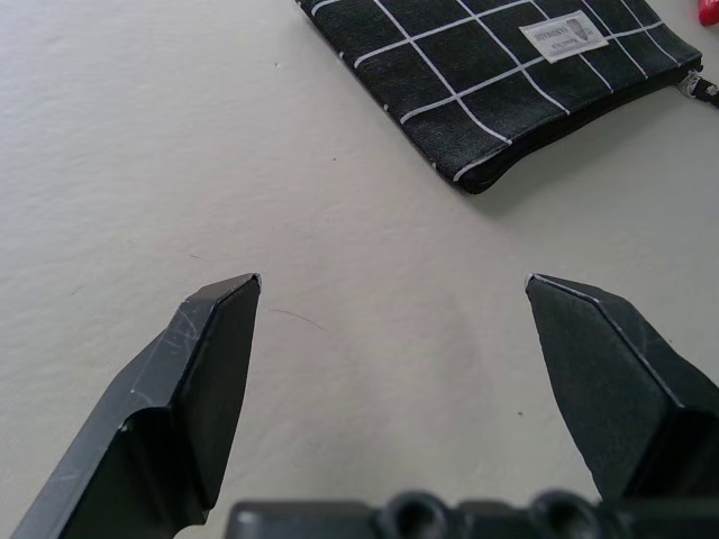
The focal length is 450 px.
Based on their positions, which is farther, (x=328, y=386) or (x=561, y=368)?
(x=328, y=386)

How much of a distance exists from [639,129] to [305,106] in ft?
0.571

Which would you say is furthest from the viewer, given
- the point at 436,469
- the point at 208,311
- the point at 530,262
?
the point at 530,262

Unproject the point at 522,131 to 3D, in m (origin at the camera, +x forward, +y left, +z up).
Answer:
(0.180, -0.067, 0.058)

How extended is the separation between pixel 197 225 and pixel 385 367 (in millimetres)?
74

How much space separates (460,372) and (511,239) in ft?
0.193

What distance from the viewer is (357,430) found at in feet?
0.411

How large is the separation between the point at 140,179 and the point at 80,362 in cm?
6.0

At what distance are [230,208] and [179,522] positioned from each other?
0.098 metres

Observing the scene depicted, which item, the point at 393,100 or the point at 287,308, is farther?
the point at 393,100

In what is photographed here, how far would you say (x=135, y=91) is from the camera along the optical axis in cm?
15.4

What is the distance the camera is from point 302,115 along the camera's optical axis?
169 millimetres

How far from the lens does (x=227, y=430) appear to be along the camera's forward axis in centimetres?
7.8

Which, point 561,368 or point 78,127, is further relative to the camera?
point 78,127

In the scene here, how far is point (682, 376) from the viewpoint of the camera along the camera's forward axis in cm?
6.3

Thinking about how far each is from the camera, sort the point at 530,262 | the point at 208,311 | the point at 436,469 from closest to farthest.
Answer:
the point at 208,311 → the point at 436,469 → the point at 530,262

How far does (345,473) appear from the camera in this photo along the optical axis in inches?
4.69

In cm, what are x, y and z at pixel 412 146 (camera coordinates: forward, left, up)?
(18.1, -2.1, 5.1)

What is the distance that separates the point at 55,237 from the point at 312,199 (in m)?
0.079

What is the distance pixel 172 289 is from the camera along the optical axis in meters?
0.128

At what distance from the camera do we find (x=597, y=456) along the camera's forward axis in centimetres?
7.6

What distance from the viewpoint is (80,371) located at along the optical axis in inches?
4.44

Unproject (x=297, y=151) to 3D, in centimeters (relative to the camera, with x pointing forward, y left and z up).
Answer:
(16.1, 2.3, 4.4)
